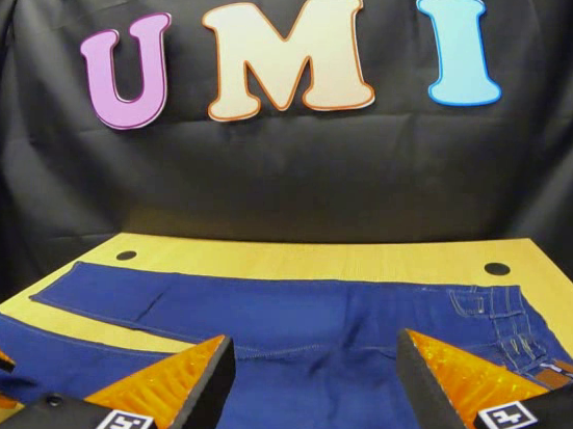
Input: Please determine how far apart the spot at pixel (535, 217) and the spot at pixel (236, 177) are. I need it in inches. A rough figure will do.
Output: 31 inches
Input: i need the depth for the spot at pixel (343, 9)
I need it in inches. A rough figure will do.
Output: 23 inches
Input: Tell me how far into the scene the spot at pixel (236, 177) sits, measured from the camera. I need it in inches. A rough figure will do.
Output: 31 inches
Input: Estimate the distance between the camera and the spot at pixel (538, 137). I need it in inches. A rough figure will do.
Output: 25 inches
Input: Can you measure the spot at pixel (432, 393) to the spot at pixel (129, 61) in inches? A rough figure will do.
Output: 36 inches
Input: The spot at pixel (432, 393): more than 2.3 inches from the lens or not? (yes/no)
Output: yes
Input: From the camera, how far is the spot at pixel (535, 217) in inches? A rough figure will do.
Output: 28 inches
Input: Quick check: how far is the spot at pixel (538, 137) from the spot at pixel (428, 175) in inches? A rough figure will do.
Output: 13 inches
